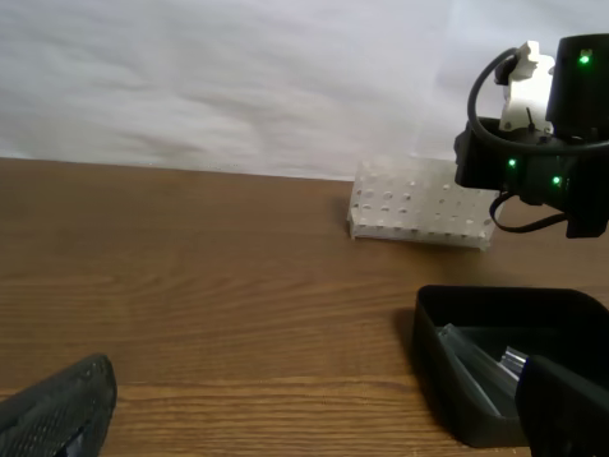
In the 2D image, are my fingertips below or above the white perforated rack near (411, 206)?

Below.

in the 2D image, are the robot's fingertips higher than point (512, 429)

Yes.

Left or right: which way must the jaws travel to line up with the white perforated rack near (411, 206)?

Right.

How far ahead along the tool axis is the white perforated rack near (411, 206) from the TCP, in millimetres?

Roughly 386 millimetres.

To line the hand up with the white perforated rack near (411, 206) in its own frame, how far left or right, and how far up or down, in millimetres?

Right 92 millimetres, then down 121 millimetres.

